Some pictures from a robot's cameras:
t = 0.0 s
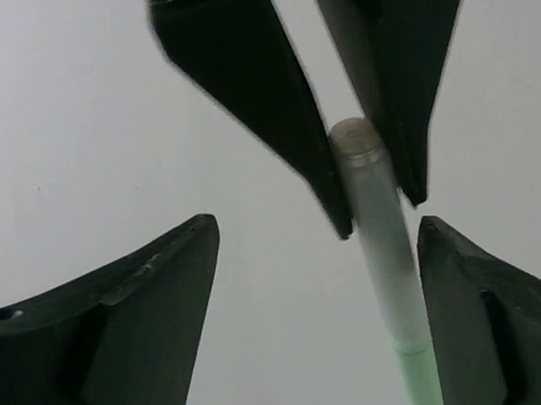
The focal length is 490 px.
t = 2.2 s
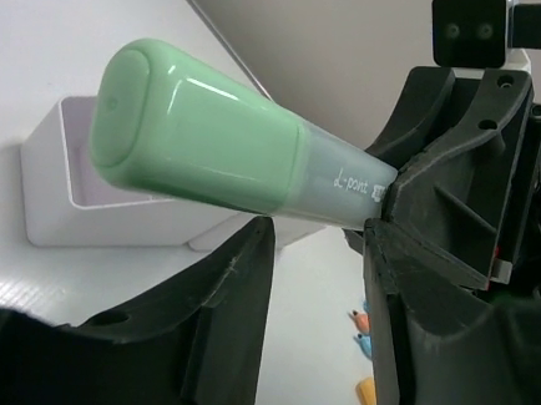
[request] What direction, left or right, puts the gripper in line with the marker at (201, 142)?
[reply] left
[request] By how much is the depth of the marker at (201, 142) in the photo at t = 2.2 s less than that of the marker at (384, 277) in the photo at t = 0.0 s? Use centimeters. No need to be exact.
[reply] 5
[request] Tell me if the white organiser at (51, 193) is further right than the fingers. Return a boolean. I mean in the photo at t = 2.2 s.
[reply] False
